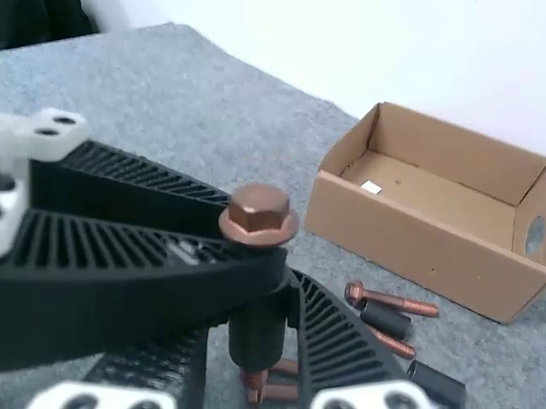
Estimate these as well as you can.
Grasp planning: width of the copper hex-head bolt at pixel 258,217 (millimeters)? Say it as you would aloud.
Twenty-two millimetres.
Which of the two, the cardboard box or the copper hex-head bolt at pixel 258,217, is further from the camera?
The cardboard box.
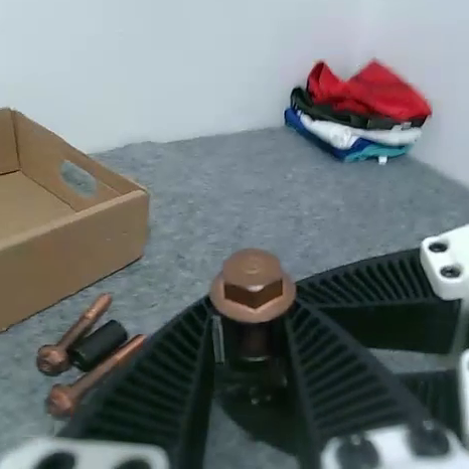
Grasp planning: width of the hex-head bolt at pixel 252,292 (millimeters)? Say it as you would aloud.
Nineteen millimetres.
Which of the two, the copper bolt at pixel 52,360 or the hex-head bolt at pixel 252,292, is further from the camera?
The copper bolt.
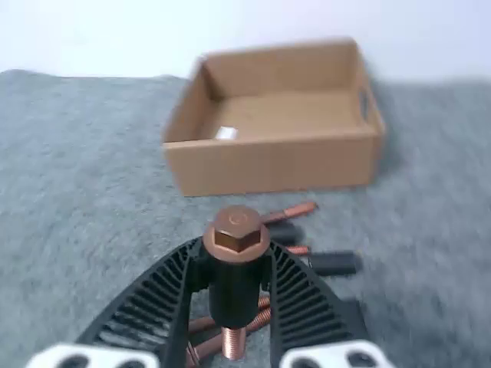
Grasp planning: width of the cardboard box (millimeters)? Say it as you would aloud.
One hundred ninety-nine millimetres.
